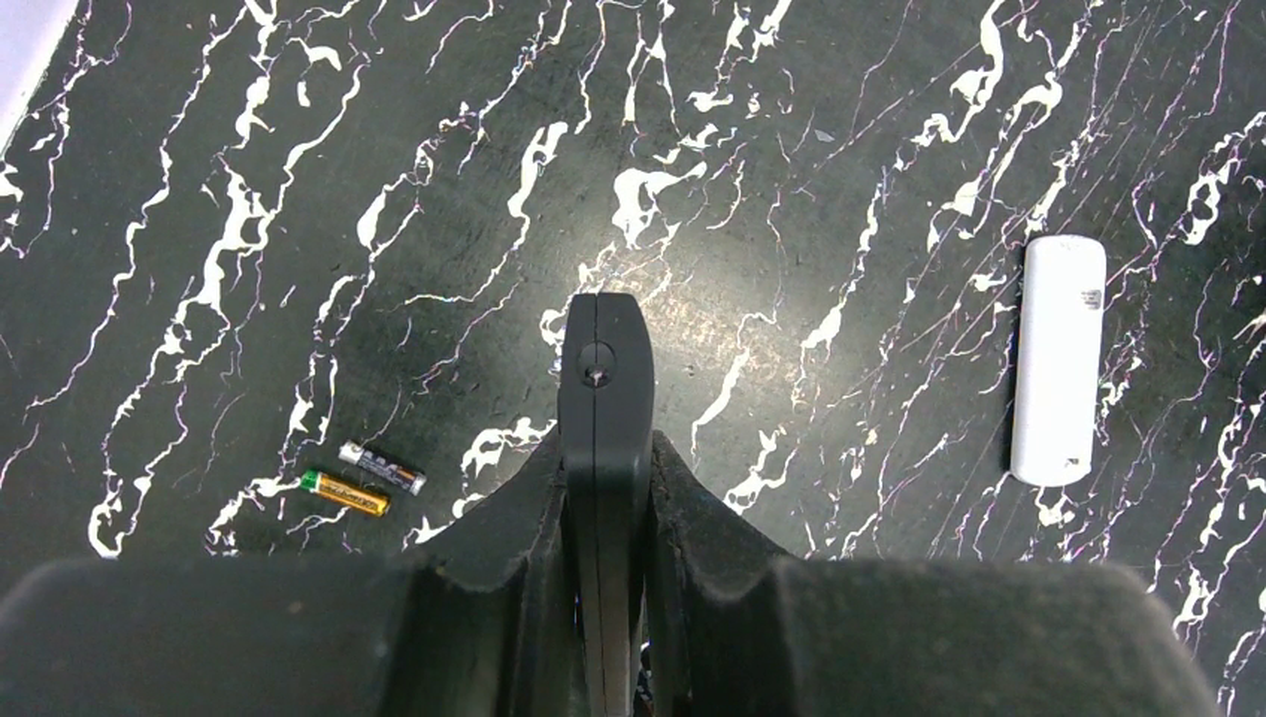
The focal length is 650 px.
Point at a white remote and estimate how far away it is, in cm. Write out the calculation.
Position in the image: (1066, 262)
Edges: (1049, 485), (1067, 236)
Span in pixels = sqrt((1067 - 1049)^2 + (485 - 236)^2) = 250 px
Physical span: about 14.1 cm
Depth = focal length * physical span / span in pixels = 650 * 14.1 / 250 = 36.7 cm
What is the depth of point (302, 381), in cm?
31.3
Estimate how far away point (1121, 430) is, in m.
0.393
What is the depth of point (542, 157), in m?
0.320
